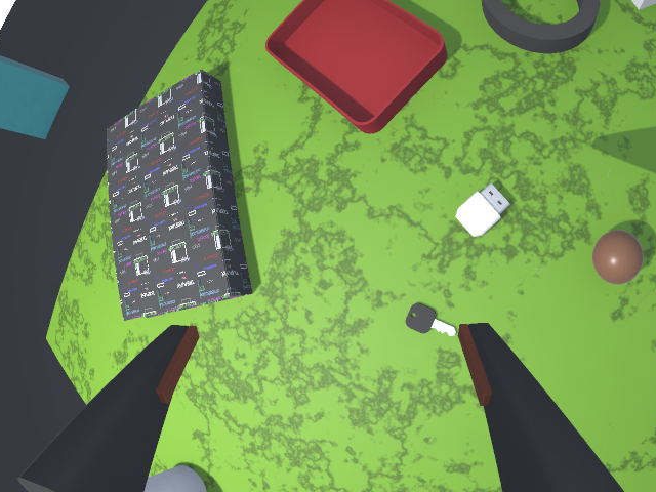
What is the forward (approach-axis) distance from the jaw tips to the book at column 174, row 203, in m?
0.255 meters

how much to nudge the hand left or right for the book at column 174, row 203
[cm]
Left: 16.7 centimeters

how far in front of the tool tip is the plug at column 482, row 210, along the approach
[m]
0.188 meters

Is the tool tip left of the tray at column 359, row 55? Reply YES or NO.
YES

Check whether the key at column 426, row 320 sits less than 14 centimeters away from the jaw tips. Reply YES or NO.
NO

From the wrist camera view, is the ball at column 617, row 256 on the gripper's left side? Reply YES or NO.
NO

